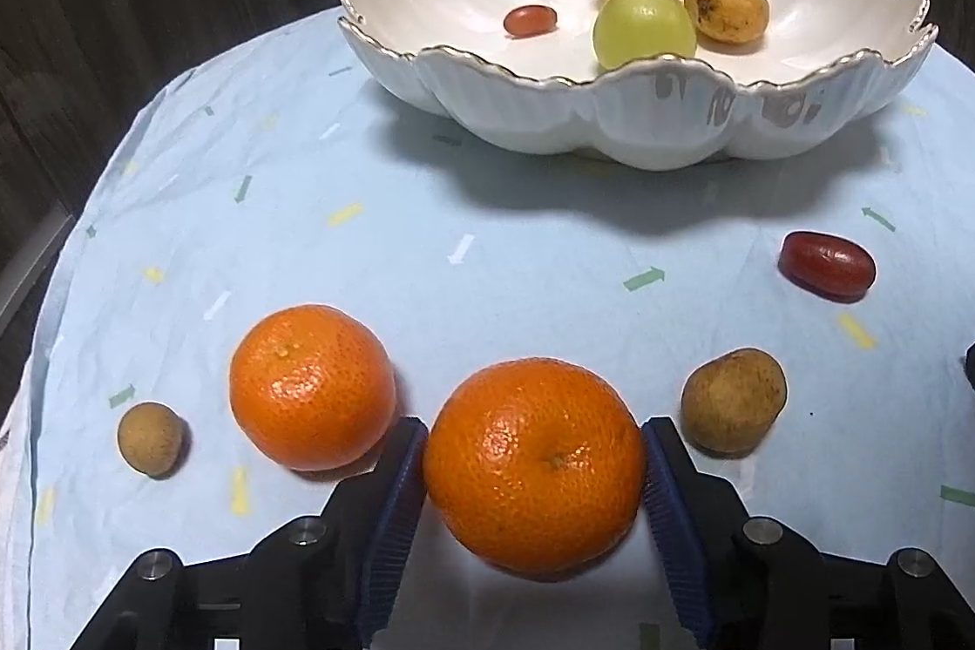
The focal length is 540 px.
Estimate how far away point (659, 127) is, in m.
0.15
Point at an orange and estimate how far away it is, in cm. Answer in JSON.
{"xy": [531, 457], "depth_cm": 9.6}
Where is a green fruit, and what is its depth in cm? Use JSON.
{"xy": [643, 21], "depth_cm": 20.5}
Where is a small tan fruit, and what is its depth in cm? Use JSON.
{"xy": [730, 10], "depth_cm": 22.9}
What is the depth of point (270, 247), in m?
0.19
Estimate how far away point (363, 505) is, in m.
0.09
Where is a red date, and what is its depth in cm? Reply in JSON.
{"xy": [827, 265], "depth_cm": 15.2}
